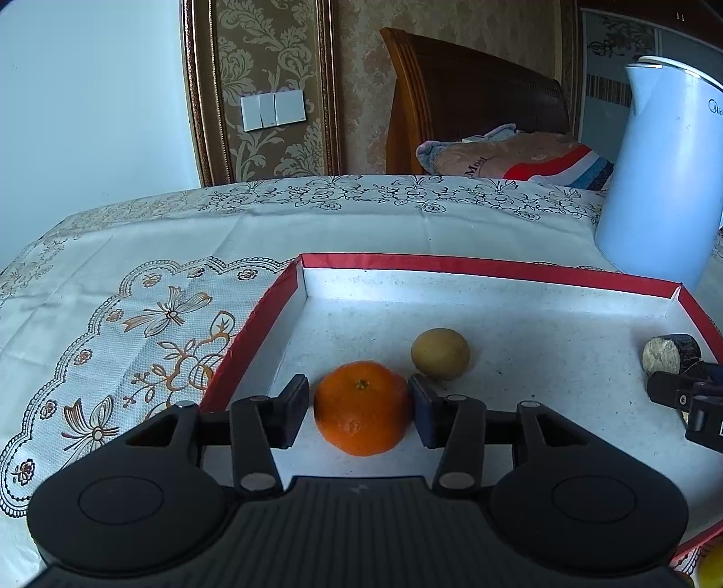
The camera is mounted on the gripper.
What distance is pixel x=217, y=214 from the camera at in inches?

approximately 15.2 inches

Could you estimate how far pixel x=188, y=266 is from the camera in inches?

approximately 11.6 inches

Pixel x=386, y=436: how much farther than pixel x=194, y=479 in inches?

approximately 2.8 inches

